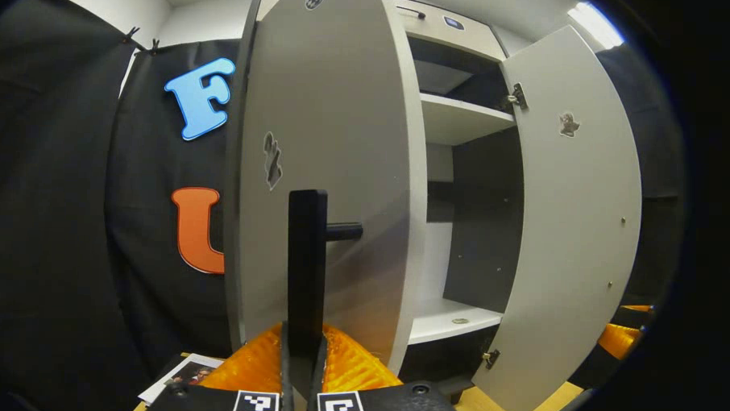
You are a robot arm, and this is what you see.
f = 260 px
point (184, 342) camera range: 579 millimeters
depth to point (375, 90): 135 millimeters
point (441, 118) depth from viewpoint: 412 millimeters
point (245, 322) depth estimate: 237 millimeters
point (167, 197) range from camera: 596 millimeters
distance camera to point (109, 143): 489 millimeters
